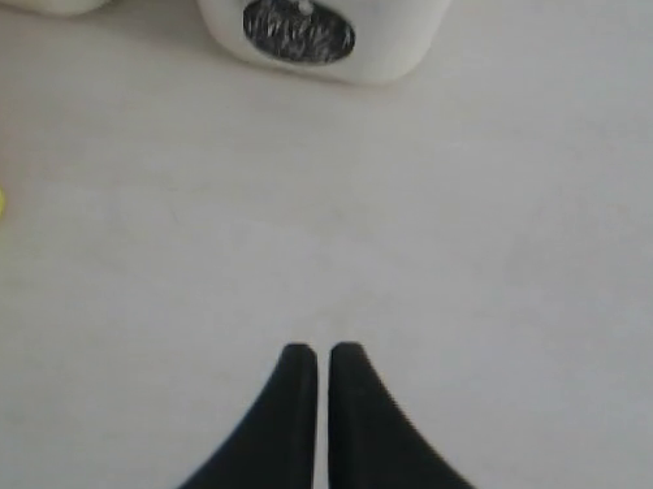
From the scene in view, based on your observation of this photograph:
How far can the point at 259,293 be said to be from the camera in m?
0.379

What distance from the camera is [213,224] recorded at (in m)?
0.391

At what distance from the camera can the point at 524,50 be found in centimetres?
44.4

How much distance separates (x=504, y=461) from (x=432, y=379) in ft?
0.186

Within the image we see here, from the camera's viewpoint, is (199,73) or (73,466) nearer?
(73,466)

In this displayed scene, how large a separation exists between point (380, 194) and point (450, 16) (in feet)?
0.487

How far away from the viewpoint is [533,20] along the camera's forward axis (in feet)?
1.485

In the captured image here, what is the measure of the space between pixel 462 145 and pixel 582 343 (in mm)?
143

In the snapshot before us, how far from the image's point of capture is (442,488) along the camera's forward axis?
0.074m

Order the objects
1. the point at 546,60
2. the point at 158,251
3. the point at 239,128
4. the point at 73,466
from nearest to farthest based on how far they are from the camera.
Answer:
the point at 73,466
the point at 158,251
the point at 239,128
the point at 546,60

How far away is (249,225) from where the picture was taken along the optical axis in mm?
392

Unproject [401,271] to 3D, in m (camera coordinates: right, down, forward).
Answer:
(0.045, 0.016, 0.388)

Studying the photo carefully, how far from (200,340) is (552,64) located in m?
0.300

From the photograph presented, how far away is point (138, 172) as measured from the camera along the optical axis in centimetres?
39.8

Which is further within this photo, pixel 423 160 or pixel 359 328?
pixel 423 160

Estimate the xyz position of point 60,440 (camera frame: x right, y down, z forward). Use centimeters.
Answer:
(-14.0, 10.3, 34.7)

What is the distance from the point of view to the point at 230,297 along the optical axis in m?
0.377

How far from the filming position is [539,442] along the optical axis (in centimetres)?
36.2

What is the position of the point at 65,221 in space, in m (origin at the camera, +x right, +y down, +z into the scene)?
(-0.155, -0.014, 0.386)

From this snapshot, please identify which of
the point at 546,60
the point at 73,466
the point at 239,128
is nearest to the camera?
the point at 73,466

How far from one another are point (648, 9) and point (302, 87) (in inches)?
10.29

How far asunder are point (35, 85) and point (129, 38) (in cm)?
6.7
